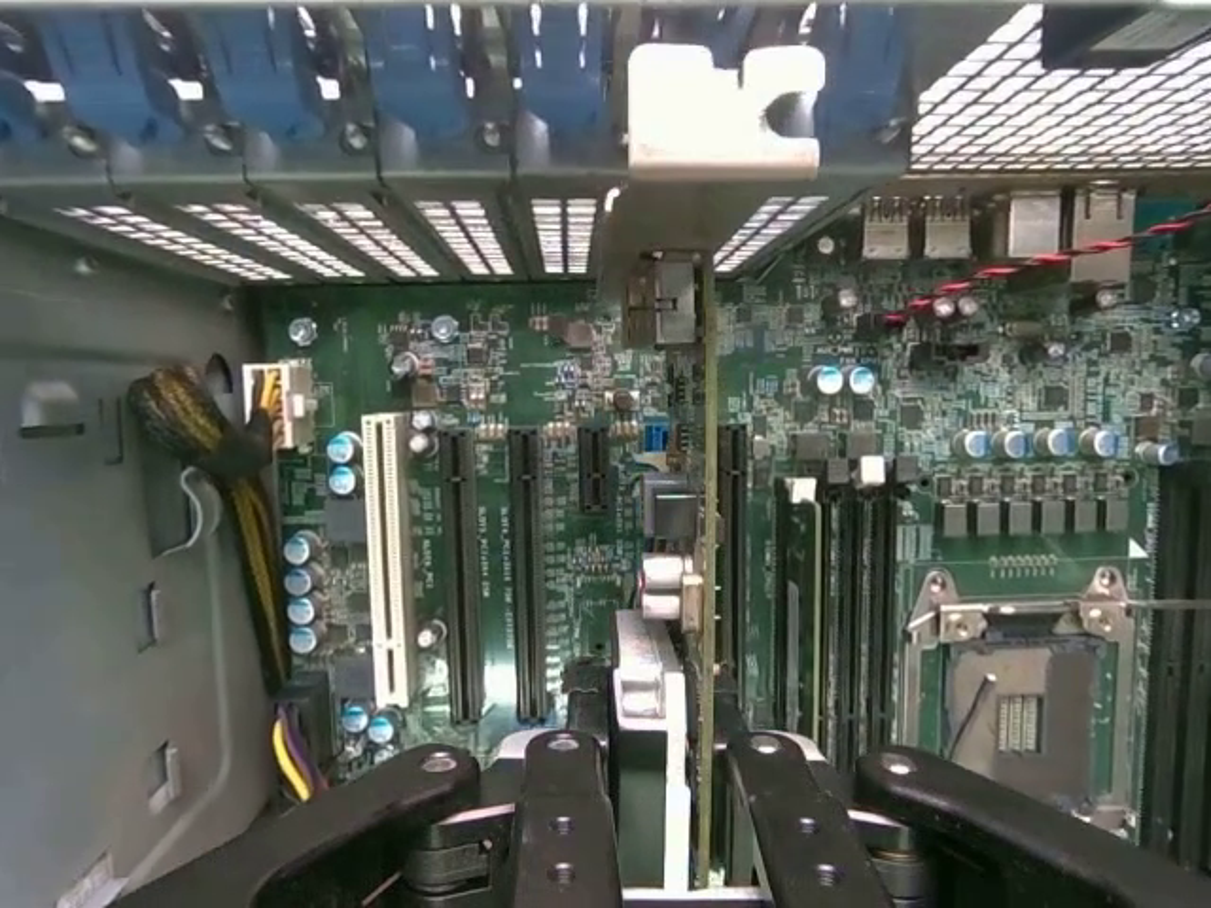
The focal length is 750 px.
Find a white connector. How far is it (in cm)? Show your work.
Position in the image: (296, 405)
Opposite edges: (278, 362), (283, 449)
Size in the image = √((283 - 278)² + (449 - 362)²) = 87 px
Physical size ≈ 2.4 cm
Depth = focal length · physical size / size in the image = 750 · 2.4 / 87 = 20.7 cm
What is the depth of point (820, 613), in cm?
23.1
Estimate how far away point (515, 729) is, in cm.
23.2
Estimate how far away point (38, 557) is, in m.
0.134
